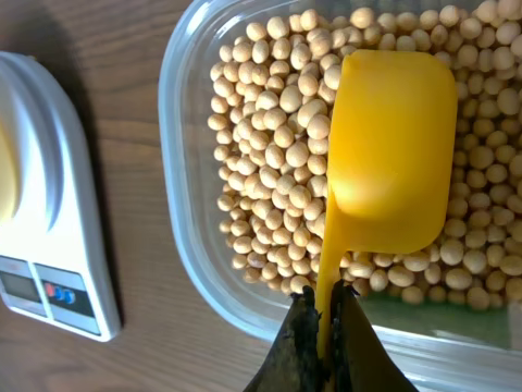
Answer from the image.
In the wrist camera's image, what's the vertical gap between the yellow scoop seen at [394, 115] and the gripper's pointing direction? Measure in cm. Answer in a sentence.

The yellow scoop seen at [394, 115] is 5.1 cm up.

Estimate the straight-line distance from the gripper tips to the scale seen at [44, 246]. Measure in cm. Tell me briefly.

27.0 cm away.

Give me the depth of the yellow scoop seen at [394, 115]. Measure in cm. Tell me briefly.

Depth: 9.2 cm.

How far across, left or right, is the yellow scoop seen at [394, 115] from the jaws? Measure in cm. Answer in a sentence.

My estimate is 2.1 cm right.

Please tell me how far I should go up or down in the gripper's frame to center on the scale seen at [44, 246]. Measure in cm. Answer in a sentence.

The up/down offset of the scale seen at [44, 246] from the tool axis, in the gripper's frame, is 7.7 cm down.

